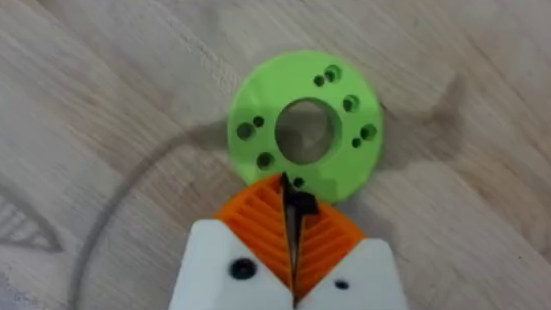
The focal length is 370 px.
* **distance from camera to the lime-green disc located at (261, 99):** 20.7 centimetres
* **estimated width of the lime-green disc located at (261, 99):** 9.0 centimetres
